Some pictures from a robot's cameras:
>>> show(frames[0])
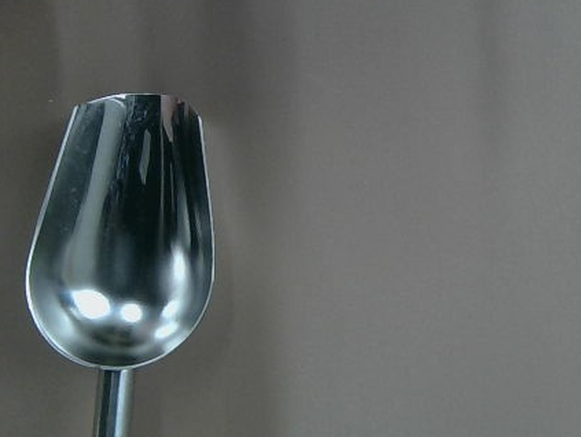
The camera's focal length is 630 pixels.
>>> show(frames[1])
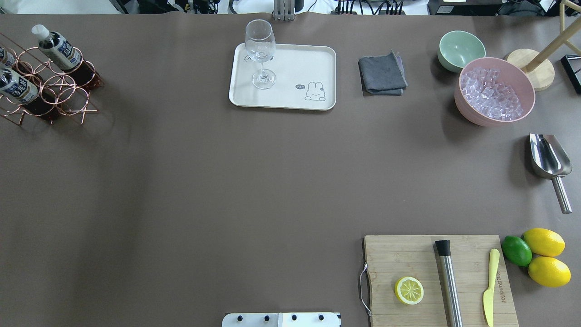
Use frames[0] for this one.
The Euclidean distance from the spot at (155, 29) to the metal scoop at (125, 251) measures 126 millimeters.
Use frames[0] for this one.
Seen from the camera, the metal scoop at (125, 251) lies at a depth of 346 millimeters.
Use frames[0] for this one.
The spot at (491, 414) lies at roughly 363 millimeters from the camera.
